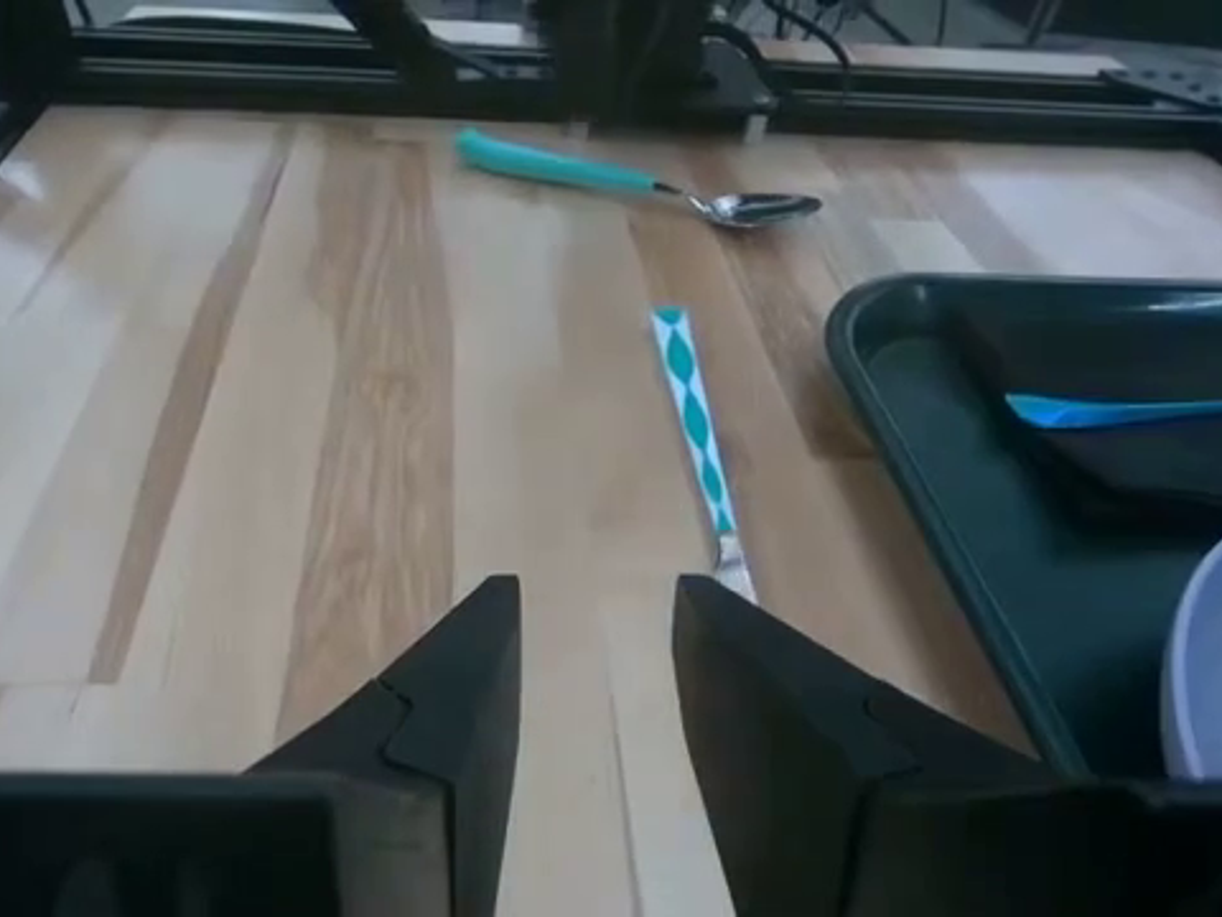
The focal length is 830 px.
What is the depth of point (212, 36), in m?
0.505
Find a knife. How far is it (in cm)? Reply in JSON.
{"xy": [673, 327], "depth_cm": 33.3}
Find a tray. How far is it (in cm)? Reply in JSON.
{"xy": [1067, 587], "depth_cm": 26.1}
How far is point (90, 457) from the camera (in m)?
0.274
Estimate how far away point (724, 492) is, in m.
0.277
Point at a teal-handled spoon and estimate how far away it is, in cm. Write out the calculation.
Location: (739, 212)
Edge pixels: (457, 149), (794, 217)
Size in pixels = √((794 − 457)² + (217 − 149)²) = 344 px
Actual size ≈ 17.9 cm
Depth = focal length × actual size ÷ size in pixels = 830 × 17.9 ÷ 344 = 43.2 cm
